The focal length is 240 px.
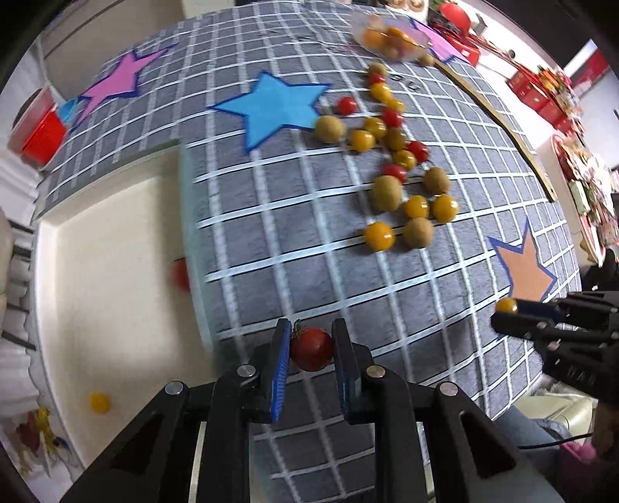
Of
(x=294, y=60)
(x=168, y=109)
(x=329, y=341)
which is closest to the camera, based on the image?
(x=329, y=341)

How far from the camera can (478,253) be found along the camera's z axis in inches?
7.21

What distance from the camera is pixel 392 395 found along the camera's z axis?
6.3 cm

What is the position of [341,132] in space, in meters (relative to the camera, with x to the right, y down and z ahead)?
(0.025, -0.108, 0.175)

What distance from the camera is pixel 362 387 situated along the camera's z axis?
0.236 ft

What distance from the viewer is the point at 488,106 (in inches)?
9.06

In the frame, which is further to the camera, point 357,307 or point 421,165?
point 421,165

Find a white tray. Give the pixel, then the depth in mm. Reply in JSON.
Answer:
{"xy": [115, 216], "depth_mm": 157}

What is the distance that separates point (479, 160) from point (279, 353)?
0.285 m

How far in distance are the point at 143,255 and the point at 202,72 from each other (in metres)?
0.233

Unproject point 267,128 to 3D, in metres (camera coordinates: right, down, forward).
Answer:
(-0.040, -0.122, 0.188)

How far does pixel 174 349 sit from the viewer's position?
14.3 centimetres

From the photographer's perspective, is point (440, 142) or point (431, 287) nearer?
point (431, 287)

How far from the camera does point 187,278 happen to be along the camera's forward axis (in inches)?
5.49

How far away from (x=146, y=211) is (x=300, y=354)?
0.168 metres

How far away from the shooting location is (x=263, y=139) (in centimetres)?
18.5

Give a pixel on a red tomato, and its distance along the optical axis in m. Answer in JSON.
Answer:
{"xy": [311, 348], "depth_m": 0.106}

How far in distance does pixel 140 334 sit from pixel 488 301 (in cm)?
29.6

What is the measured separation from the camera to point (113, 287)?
145 mm
